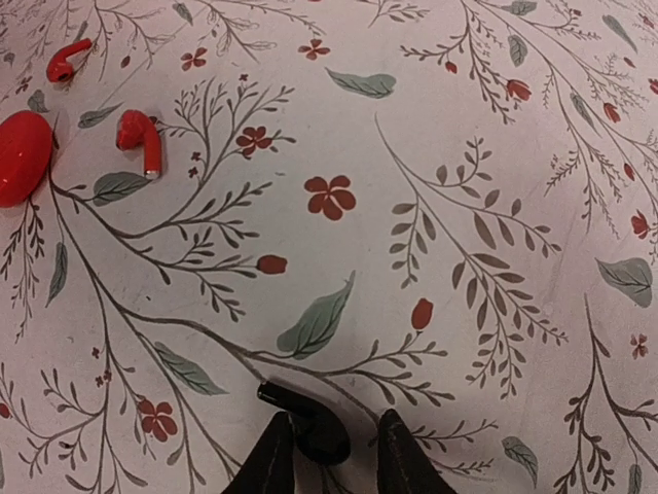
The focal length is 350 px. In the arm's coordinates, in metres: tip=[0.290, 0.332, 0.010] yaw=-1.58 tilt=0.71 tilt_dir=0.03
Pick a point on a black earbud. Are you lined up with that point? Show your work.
Black earbud: pixel (308, 420)
Spot straight below the gripper: (335, 422)
Offset right in the image ≈ -0.008 m
Offset up in the image ≈ 0.001 m
Image right, in the arm's axes = (cos(yaw), sin(yaw)) = (cos(-1.58), sin(-1.58)) = (-0.009, -1.000)
Image up, in the arm's axes = (-sin(yaw), cos(yaw)) = (1.000, -0.009)
Move = offset right × image right + offset up × image up = -0.008 × (-0.009, -1.000) + 0.001 × (1.000, -0.009) = (0.001, 0.008) m
New position = tip + move = (0.290, 0.332) + (0.001, 0.008) = (0.291, 0.340) m
Length of the move = √(0.001² + 0.008²) = 0.008 m
Lined up (within 0.02 m)? 0.008 < 0.02, so yes
